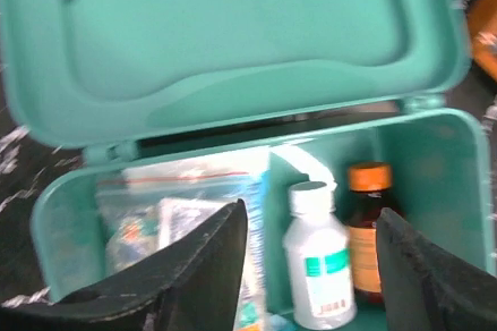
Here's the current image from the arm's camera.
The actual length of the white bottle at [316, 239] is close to one hundred four millimetres.
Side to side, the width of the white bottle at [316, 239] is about forty-three millimetres.
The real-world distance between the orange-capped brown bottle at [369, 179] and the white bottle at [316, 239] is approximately fifty-seven millimetres.
